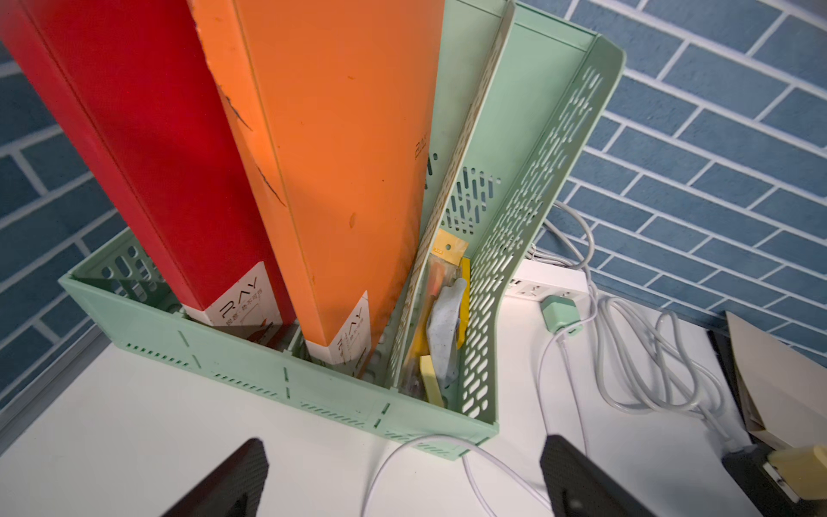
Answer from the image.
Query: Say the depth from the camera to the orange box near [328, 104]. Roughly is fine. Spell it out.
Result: fourteen centimetres
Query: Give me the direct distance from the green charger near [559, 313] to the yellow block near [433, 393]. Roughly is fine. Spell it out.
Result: twenty-two centimetres
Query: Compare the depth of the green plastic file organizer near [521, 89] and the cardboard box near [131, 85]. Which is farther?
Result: the green plastic file organizer
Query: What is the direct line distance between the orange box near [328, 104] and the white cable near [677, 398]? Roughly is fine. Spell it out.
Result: fifty-two centimetres
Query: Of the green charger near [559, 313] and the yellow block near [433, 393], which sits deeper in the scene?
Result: the green charger
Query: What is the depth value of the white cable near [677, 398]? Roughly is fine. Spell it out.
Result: thirty-eight centimetres
